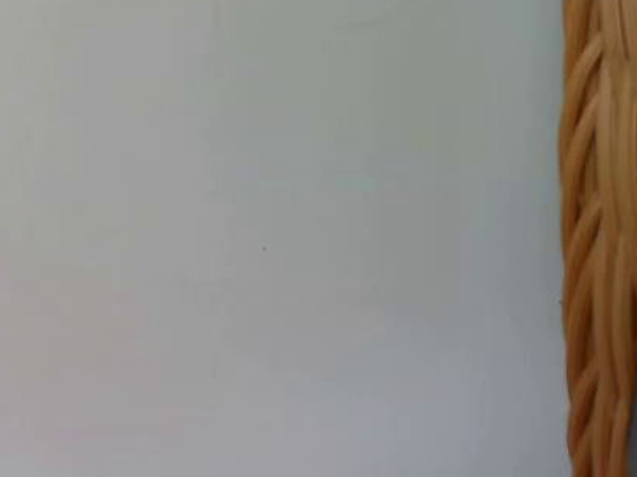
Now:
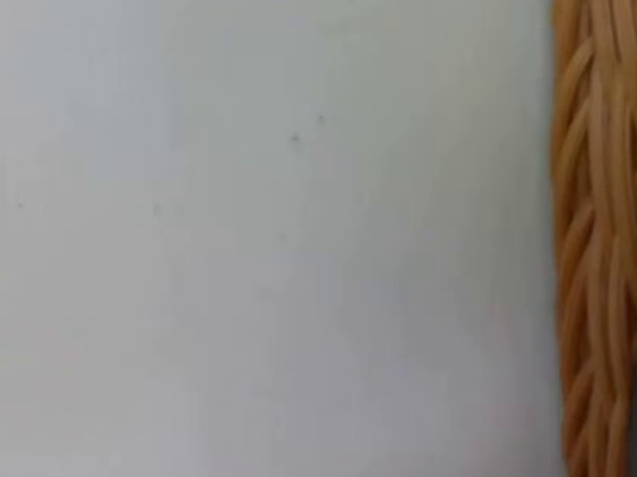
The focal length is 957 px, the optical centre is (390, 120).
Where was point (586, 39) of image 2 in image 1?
moved
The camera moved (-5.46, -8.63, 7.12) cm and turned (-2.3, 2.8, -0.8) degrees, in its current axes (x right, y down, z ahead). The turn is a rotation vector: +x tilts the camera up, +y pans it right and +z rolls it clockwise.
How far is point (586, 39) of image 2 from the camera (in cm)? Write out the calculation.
Match in image 1: it moved, so can't triangulate
Depth by eye ≈ 13.3 cm
